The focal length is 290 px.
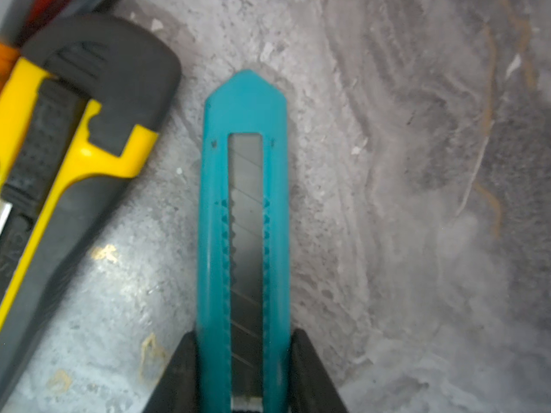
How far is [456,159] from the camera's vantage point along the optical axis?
0.101 meters

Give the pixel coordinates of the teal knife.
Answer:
(246, 198)

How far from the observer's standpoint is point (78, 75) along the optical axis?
0.211ft

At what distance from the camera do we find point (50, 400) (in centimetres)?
9.4

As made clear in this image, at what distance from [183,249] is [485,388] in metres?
0.115

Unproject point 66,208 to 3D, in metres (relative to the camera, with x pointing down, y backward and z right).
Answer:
(0.001, -0.070, -0.056)

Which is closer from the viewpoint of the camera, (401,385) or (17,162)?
(17,162)

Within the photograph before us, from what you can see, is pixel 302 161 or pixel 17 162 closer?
pixel 17 162

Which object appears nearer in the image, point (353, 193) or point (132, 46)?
point (132, 46)

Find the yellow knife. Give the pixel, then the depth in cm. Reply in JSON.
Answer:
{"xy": [35, 222], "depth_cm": 7.0}

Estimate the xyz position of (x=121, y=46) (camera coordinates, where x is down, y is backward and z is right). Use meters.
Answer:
(-0.038, -0.065, -0.039)

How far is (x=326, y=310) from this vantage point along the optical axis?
0.103 metres

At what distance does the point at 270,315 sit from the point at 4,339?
2.98 inches

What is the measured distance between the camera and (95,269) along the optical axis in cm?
8.9

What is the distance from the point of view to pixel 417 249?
0.105m

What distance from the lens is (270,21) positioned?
85 mm

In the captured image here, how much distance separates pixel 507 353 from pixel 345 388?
0.057 m

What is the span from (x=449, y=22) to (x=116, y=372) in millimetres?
152

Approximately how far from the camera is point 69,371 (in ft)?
0.307
